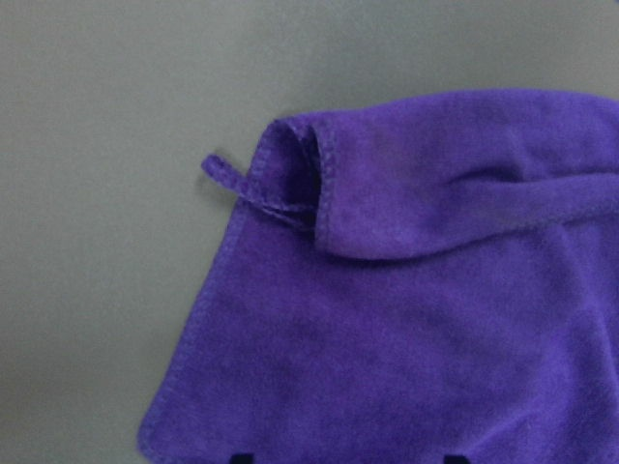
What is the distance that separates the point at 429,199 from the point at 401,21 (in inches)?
2.63

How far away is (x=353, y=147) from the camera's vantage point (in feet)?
0.46

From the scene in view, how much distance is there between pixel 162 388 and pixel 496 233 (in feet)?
0.44

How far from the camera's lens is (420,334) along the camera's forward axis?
171 millimetres

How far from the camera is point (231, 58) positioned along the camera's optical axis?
15.3 cm

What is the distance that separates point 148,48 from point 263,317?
0.10m

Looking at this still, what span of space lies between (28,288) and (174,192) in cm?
5.6

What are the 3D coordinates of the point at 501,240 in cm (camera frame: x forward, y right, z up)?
(17.6, 7.5, -0.4)

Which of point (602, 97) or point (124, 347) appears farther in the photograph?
point (602, 97)

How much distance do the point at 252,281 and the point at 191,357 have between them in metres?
0.03

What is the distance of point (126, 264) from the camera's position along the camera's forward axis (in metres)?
0.15

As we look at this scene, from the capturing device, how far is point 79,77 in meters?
0.14

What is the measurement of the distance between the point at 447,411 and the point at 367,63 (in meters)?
0.14

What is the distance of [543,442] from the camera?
0.18 metres

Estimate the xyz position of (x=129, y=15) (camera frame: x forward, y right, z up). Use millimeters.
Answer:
(146, -59, 70)

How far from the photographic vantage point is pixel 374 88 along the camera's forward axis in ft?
0.54

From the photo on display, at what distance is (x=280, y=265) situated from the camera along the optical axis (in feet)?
0.52

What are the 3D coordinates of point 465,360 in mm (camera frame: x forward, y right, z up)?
(175, 61, -51)

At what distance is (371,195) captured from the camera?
0.15 metres
